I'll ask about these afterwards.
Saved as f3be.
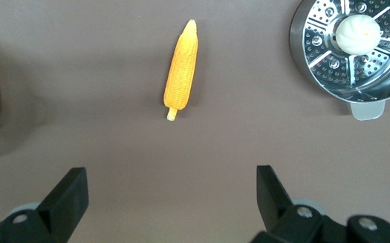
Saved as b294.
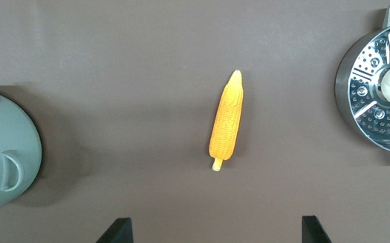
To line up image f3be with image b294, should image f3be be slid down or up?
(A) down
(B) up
A

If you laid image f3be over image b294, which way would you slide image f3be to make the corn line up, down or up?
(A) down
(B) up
A

